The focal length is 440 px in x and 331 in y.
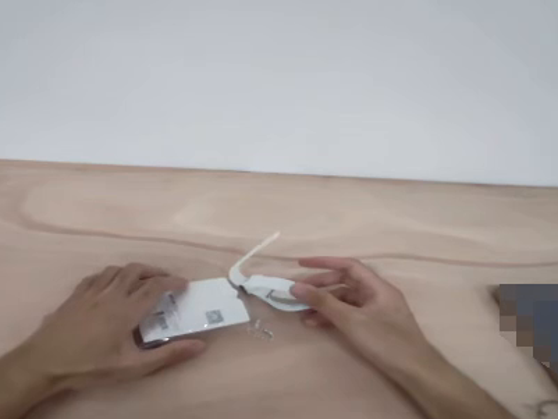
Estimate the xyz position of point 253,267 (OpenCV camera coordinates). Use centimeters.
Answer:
(-2.9, 7.8, 44.7)

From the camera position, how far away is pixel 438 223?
1.905 feet

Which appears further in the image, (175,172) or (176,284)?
(175,172)

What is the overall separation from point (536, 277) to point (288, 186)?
31.0cm

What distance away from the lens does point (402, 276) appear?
0.48 m

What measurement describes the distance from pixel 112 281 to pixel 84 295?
27 millimetres

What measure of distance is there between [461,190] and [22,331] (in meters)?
0.60

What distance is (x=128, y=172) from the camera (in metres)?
0.56

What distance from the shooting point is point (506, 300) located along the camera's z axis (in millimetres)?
481

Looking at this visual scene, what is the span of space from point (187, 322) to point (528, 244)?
0.43m

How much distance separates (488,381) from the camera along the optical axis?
15.59 inches

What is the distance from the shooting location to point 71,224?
1.485 ft

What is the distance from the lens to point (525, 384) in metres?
0.40

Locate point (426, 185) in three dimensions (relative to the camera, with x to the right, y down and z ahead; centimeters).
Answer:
(20.8, -4.5, 67.8)

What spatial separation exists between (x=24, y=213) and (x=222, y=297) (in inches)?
10.41

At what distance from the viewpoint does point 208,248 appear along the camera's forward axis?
0.47 m

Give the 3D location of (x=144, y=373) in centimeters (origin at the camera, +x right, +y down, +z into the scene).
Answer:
(-10.0, 15.9, 31.0)

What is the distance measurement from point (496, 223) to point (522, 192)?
141 mm

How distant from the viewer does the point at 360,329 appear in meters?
0.34
